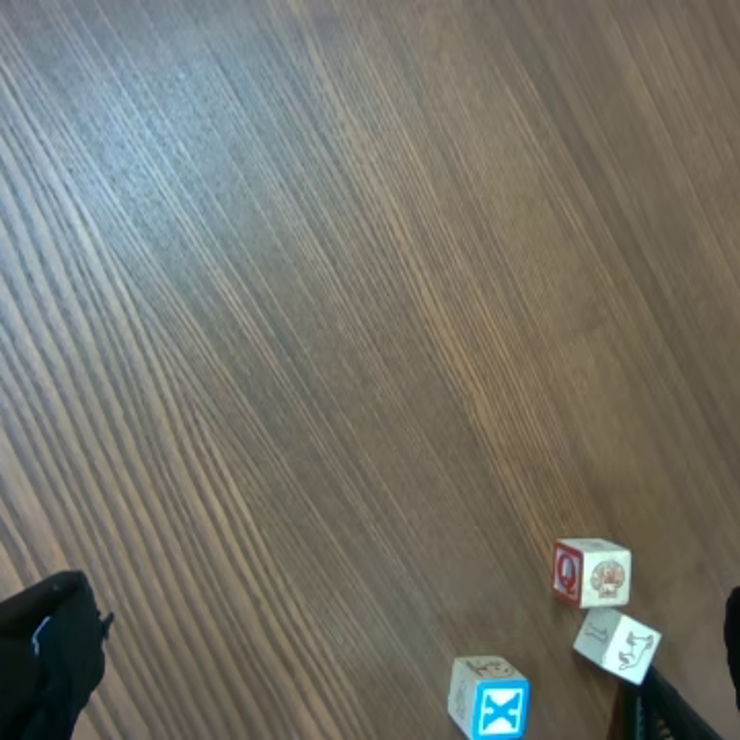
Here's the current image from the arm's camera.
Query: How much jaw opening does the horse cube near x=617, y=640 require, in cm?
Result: 2.8 cm
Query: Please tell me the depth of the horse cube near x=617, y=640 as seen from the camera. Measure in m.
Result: 0.354 m
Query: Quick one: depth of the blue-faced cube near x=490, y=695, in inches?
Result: 12.9 in
